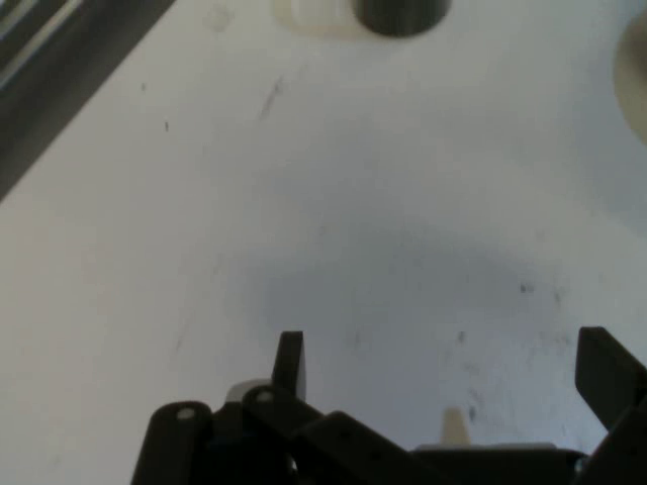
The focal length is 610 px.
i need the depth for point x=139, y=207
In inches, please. ~14.3 inches
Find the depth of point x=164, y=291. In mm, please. ~339 millimetres
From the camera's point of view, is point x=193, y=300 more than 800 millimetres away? no
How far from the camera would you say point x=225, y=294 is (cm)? ~33.2 centimetres
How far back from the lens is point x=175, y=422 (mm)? ~121 millimetres
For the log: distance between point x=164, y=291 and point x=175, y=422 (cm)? ~22.5 centimetres
